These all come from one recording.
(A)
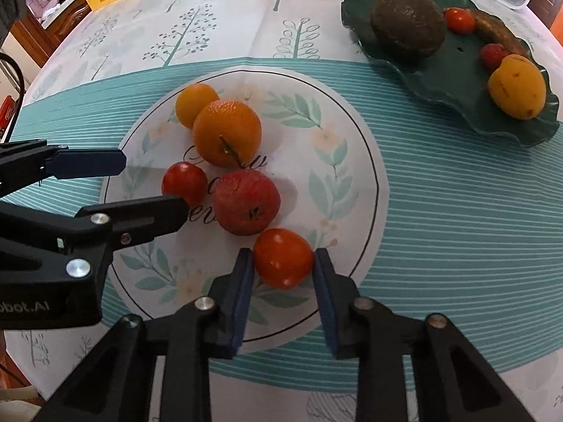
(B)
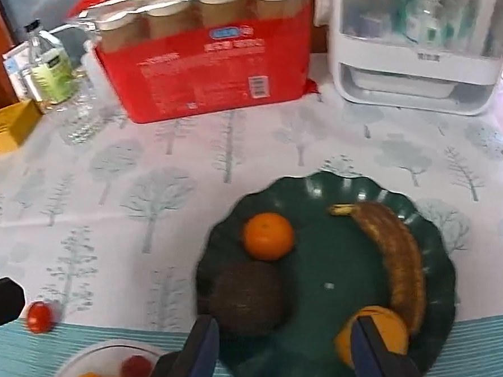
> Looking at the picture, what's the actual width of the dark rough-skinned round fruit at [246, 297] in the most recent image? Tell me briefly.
About 6.4 centimetres, judging by the image.
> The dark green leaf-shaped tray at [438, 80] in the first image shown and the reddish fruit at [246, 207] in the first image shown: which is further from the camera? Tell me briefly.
Farther: the dark green leaf-shaped tray
